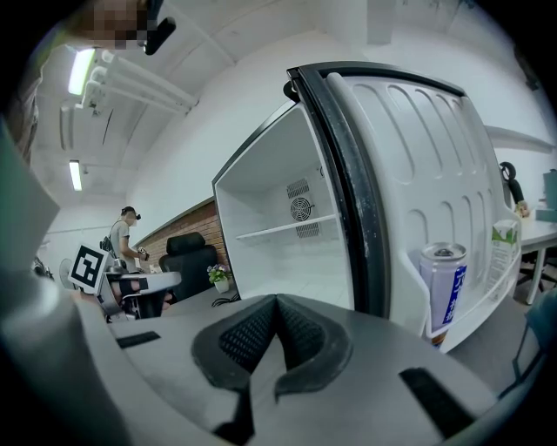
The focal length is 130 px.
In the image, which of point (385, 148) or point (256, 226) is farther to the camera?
point (256, 226)

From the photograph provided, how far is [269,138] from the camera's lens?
0.787 ft

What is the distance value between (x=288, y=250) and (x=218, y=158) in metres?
1.081

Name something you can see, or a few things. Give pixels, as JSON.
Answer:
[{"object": "door", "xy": [419, 175]}, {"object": "can", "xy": [441, 284]}]

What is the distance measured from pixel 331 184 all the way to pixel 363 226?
5.5cm

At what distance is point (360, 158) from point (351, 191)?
1.35 inches

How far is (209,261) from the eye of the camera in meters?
1.090

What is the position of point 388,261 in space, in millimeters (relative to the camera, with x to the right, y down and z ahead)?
(111, 35, 107)

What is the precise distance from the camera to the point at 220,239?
1.260 metres

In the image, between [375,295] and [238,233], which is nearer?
[375,295]

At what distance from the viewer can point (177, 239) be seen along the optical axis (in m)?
0.983

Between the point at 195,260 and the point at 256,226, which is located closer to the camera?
the point at 256,226

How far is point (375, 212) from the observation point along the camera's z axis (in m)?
0.107

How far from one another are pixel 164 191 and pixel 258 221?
1874 mm

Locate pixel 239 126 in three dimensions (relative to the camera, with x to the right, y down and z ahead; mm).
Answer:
(-331, -870, 953)

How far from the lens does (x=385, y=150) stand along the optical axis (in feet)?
0.353

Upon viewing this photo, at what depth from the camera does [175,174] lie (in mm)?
1345

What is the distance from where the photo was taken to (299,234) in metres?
0.466
